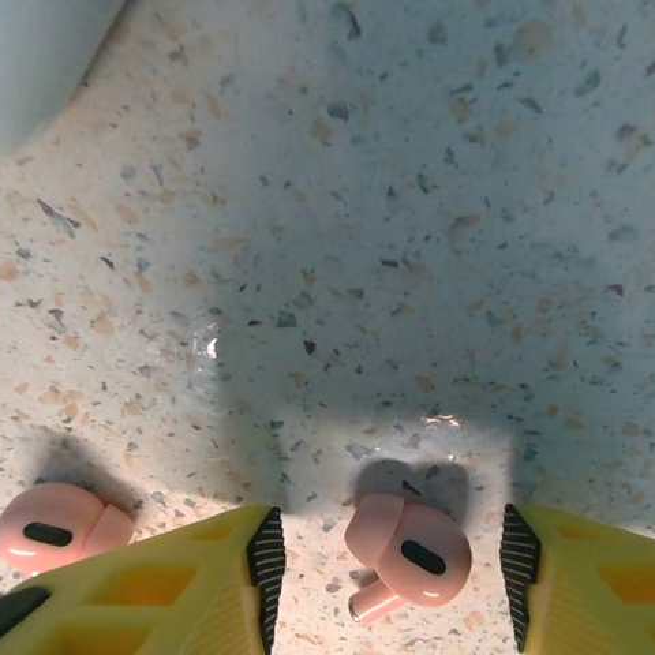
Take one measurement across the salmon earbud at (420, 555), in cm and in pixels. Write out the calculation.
True size ~ 1.9 cm
Endpoints: (357, 559), (469, 552)
Size in pixels = sqrt((469 - 357)**2 + (559 - 552)**2) = 112 px
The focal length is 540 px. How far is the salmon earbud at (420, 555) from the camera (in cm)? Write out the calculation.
Distance from the camera = focal length * true size / size in pixels = 540 * 1.9 / 112 = 9.2 cm
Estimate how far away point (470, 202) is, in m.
0.07
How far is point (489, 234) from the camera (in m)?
0.08
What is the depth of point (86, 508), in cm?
9.6
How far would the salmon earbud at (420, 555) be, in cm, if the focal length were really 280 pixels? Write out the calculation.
Distance from the camera = focal length * true size / size in pixels = 280 * 1.9 / 112 = 4.8 cm
